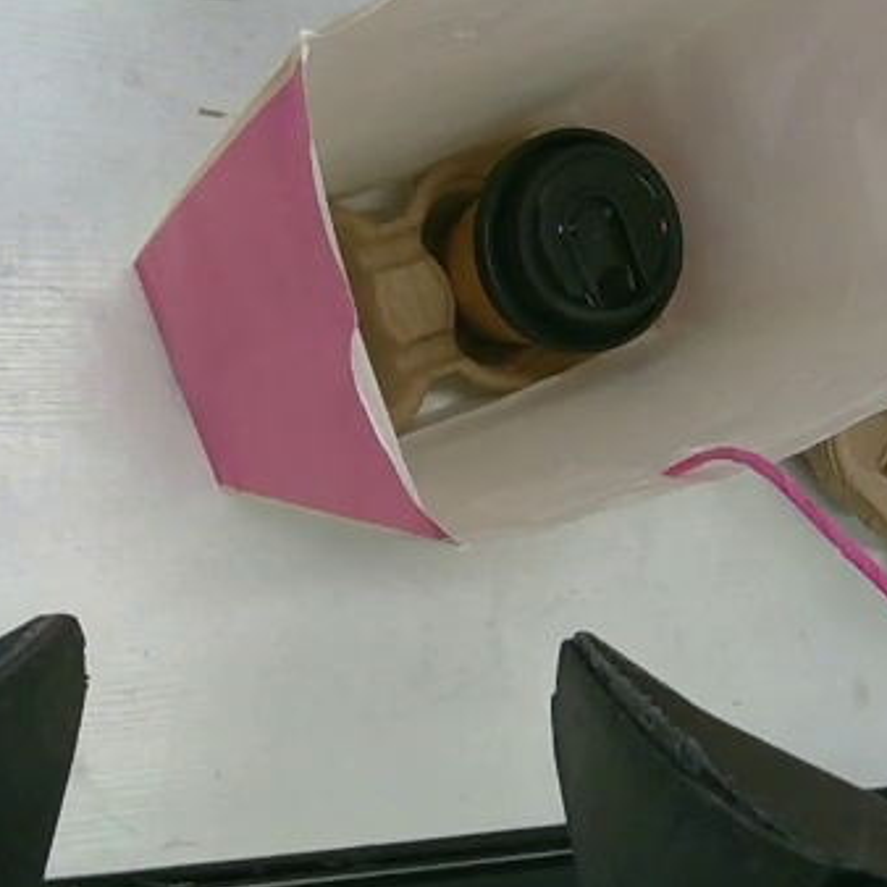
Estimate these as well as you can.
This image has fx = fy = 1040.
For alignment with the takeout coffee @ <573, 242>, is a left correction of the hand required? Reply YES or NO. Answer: NO.
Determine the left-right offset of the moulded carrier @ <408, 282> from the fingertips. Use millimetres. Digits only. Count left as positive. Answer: -26
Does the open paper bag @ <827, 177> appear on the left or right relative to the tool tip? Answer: right
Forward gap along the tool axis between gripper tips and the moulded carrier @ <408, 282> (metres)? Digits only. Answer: 0.287
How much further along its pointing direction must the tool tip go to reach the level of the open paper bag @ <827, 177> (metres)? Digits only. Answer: 0.233
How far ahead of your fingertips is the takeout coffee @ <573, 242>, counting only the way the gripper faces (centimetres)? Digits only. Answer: 25.7
